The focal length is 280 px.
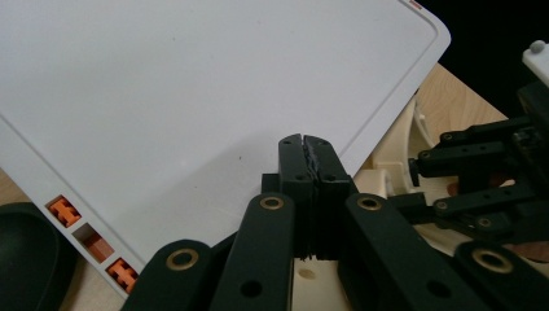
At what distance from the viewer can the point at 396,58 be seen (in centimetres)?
16.5

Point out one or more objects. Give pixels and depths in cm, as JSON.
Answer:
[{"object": "lid", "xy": [196, 97], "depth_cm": 12.0}]

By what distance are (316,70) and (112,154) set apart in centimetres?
10.2

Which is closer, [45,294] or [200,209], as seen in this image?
[200,209]

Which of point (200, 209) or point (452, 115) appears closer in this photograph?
point (200, 209)

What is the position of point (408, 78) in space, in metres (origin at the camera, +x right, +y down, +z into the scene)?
(0.077, -0.044, 0.159)

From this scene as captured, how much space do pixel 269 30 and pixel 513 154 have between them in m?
0.162

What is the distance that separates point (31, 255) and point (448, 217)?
277mm

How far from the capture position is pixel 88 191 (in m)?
0.090

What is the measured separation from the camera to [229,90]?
0.126 metres

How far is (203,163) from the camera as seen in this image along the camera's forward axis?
0.107 metres

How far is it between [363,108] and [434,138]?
12.39 inches

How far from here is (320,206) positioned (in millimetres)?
78

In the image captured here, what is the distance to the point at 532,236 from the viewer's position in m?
0.150

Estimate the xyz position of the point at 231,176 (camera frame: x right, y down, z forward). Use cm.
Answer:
(-1.6, 0.8, 10.5)

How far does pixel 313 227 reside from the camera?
0.080 meters

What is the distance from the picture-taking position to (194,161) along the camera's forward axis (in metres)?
0.106

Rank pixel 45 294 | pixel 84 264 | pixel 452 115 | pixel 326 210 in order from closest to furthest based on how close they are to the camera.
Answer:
pixel 326 210 < pixel 45 294 < pixel 84 264 < pixel 452 115
